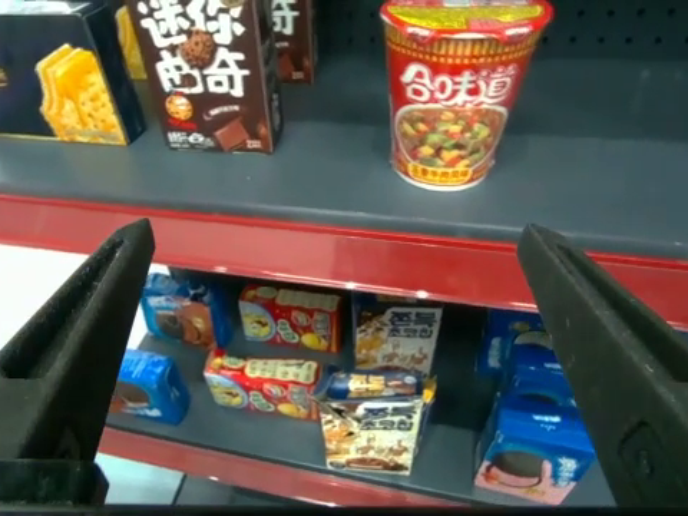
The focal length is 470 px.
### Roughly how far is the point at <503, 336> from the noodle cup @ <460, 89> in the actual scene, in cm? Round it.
Approx. 44 cm.

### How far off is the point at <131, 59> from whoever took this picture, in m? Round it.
Approx. 0.38 m.

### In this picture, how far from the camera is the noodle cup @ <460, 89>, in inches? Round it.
Approx. 11 in.

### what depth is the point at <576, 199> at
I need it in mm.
Approx. 329 mm.

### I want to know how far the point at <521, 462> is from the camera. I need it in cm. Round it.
Approx. 52 cm.

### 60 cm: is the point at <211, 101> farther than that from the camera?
No.

